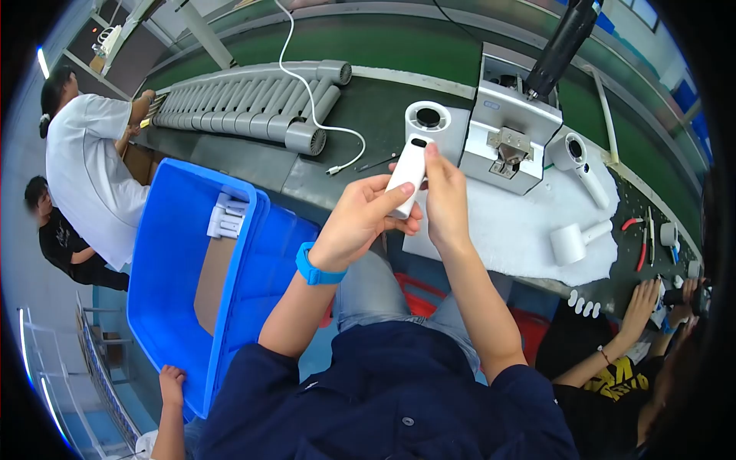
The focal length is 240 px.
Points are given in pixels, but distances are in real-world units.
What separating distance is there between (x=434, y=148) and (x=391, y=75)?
0.294 m

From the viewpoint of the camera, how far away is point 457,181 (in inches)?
9.75

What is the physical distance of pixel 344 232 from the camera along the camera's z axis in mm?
223

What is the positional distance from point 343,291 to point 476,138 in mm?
428

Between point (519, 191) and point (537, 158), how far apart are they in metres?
0.072

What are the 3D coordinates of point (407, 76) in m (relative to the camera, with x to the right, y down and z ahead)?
(0.101, -0.314, 0.424)

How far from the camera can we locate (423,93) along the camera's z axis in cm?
40.4

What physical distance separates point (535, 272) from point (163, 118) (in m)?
1.160

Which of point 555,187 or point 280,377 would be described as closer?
point 280,377

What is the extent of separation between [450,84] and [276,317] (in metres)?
0.517

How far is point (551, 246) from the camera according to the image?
291 mm

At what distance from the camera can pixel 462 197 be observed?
24.7 centimetres

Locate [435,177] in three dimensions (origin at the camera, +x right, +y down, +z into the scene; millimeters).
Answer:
(82, -52, 245)

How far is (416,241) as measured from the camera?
13.69 inches

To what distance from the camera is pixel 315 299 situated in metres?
0.263

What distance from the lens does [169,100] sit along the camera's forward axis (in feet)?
2.101

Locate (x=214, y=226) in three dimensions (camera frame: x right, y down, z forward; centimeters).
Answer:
(-53.7, 0.7, 75.5)

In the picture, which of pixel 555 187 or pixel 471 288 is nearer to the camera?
pixel 471 288

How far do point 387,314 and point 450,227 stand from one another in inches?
13.09

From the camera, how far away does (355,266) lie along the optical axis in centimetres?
55.4
